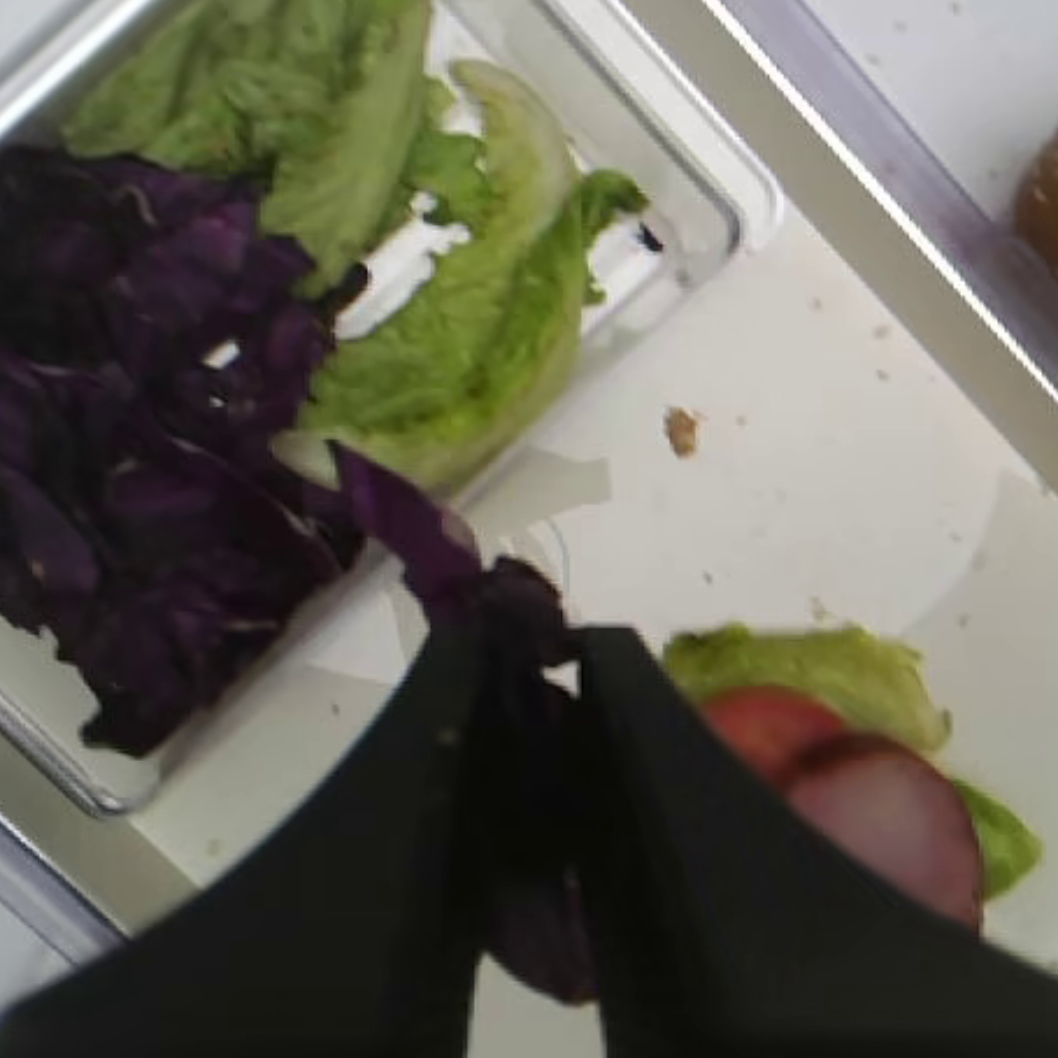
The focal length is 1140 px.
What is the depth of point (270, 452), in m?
0.268
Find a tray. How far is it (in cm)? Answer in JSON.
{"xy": [43, 691], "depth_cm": 28.7}
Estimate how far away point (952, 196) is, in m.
0.290
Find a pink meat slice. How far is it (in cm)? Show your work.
Pixel: (875, 796)
Opposite edges: (812, 756), (983, 873)
Size in pixels = sqrt((983 - 812)^2 + (873 - 756)^2) = 207 px
True size: about 5.0 cm
Depth = focal length * true size / size in pixels = 1140 * 5.0 / 207 = 27.5 cm
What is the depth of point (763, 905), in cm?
6.8
